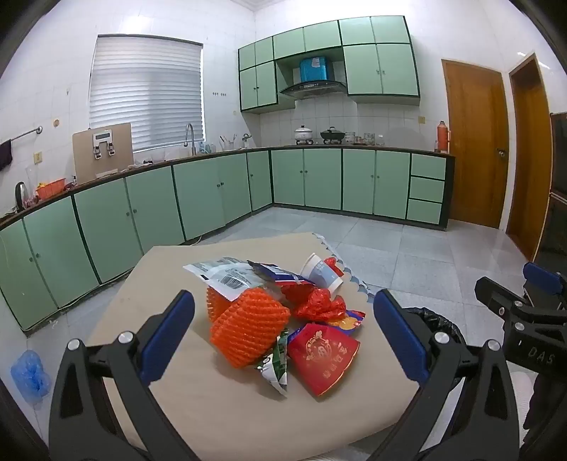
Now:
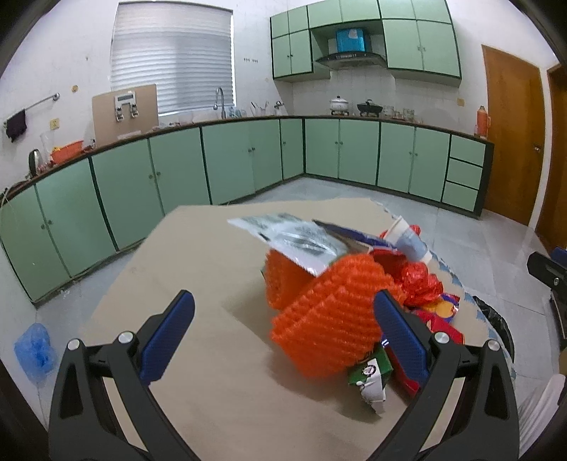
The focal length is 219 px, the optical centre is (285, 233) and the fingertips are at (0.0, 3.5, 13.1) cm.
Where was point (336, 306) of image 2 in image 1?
[238, 319]
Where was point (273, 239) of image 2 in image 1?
[210, 279]
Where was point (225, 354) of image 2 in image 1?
[186, 355]
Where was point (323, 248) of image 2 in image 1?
[241, 283]
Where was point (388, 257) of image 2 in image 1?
[297, 286]
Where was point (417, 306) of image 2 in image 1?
[321, 321]
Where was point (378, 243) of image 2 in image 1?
[284, 276]
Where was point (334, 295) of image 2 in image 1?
[236, 312]
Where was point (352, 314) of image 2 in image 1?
[248, 324]
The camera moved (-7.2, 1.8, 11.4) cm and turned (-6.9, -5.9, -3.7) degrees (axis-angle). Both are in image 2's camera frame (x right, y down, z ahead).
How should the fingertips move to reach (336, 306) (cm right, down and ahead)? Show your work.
In image 1: (238, 319)
Lens distortion: too large to triangulate
Depth by eye ≈ 14.6 cm
Right of the camera ≈ 3.7 cm
Down from the camera ≈ 5.2 cm
From the fingertips = (right, down, depth) - fingertips = (3.7, 5.2, 14.6) - (0.0, 3.5, 13.1) = (3.7, 1.7, 1.5) cm
Is that point where the fingertips would close? no
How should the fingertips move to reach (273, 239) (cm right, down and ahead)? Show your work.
In image 1: (210, 279)
Lens distortion: too large to triangulate
Depth by eye ≈ 20.9 cm
Right of the camera = (x - centre x) × depth / focal length = (273 - 285) × 20.9 / 219 = -1.1 cm
Down from the camera = (y - centre y) × depth / focal length = (239 - 233) × 20.9 / 219 = 0.6 cm
From the fingertips = (right, down, depth) - fingertips = (-1.1, 0.6, 20.9) - (0.0, 3.5, 13.1) = (-1.1, -2.9, 7.8) cm
Is that point where the fingertips would close? no
